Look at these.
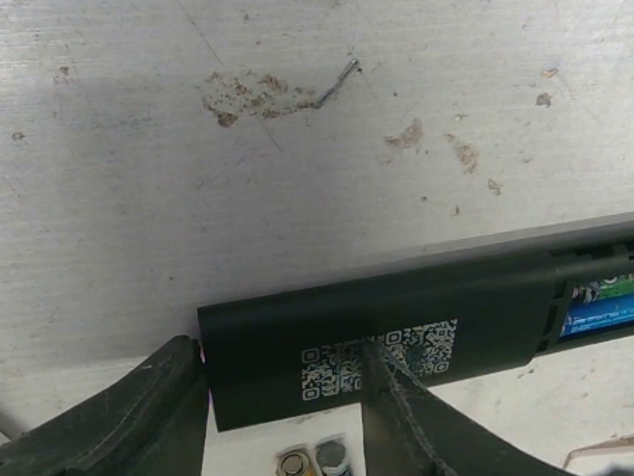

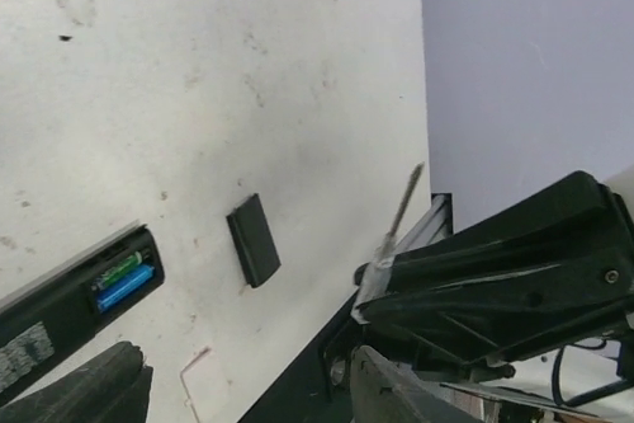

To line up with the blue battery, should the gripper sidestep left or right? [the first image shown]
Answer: right
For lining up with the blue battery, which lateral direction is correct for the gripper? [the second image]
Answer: left
